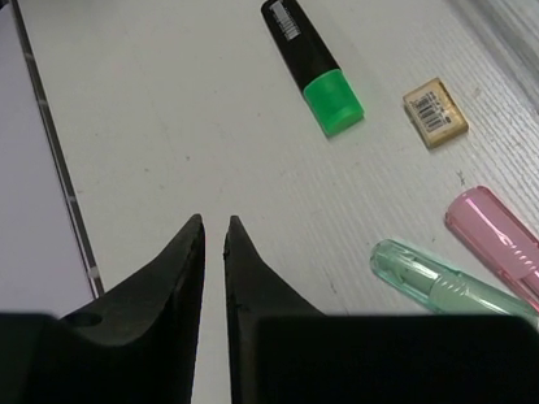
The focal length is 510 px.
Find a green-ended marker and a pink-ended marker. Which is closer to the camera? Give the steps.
Green-ended marker: at (330, 98), depth ≈ 30.2 cm
Pink-ended marker: at (479, 221), depth ≈ 25.7 cm
Comparison: 25.7 < 30.2
Closer: pink-ended marker
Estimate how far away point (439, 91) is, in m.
0.278
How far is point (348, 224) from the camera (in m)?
0.299
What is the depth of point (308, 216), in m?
0.311
